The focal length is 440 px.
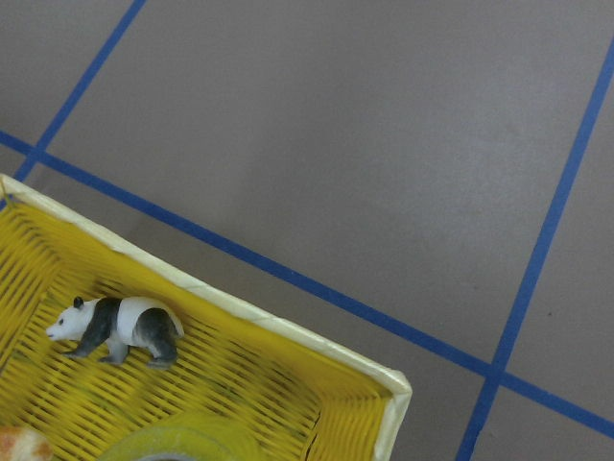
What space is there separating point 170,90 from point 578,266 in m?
0.354

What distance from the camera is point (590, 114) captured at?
362 millimetres

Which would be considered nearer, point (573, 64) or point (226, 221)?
point (226, 221)

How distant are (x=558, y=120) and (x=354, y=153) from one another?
6.67 inches

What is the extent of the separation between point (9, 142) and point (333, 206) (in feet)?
0.906

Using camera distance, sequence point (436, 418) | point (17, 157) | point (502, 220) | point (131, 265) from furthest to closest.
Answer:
point (17, 157) → point (502, 220) → point (436, 418) → point (131, 265)

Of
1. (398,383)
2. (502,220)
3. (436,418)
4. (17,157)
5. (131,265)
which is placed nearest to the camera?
(398,383)

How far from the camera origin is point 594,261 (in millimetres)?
330

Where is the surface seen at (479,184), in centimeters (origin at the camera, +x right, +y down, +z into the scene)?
(13.5, -3.5, 34.8)

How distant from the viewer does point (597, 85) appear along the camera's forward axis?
14.49 inches

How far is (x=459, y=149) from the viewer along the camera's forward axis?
1.170 ft

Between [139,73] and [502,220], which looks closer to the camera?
[502,220]

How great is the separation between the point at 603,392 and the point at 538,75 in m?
0.252

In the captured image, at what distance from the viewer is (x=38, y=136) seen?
0.369 m

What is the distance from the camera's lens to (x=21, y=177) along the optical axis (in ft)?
1.181

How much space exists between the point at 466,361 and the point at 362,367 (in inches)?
4.35

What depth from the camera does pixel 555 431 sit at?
30.1 cm

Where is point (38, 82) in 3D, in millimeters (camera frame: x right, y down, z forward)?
(-233, -128, 383)

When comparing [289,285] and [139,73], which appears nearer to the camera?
[289,285]

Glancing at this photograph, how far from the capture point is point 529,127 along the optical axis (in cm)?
36.0

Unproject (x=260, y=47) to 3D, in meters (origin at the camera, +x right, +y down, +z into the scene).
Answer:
(-0.041, -0.158, 0.386)

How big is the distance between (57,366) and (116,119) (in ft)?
0.652

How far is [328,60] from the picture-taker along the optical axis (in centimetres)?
38.1
